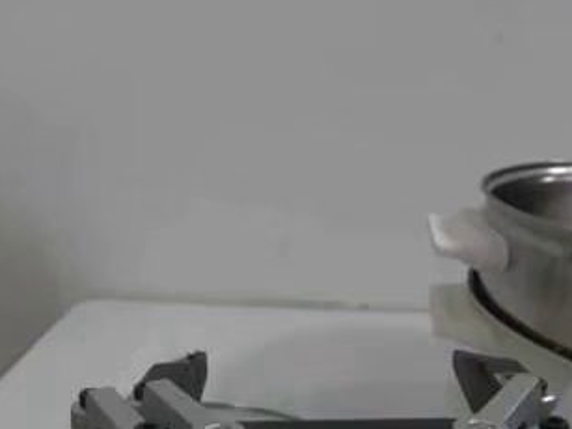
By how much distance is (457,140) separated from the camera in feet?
2.29

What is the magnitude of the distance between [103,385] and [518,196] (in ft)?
1.35

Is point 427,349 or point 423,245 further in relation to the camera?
point 423,245

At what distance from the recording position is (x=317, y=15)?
2.214 feet

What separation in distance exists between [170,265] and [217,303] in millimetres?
75

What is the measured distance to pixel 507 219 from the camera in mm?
370

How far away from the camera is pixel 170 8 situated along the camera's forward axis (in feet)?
2.25

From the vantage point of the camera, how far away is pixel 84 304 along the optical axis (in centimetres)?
75.9

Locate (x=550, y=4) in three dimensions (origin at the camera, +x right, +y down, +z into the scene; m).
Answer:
(0.285, -0.226, 0.651)

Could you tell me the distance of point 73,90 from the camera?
0.72m

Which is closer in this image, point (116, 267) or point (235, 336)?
point (235, 336)

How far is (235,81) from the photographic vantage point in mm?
702

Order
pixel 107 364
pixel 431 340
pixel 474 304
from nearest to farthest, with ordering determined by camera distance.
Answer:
pixel 474 304 → pixel 107 364 → pixel 431 340

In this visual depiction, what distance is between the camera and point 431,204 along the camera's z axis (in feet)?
2.36

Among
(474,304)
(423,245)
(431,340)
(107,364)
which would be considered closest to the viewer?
(474,304)

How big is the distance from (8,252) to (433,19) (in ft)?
1.93

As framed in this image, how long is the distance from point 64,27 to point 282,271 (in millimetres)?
381

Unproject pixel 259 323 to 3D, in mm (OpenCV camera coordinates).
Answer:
(-30, 126, 712)

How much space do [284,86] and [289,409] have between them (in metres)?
0.35

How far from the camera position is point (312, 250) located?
748 mm

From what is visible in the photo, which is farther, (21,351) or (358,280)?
(21,351)

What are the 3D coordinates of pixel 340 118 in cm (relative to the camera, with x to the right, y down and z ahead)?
(6.2, -11.0, 70.3)

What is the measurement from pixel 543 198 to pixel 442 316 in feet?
0.47
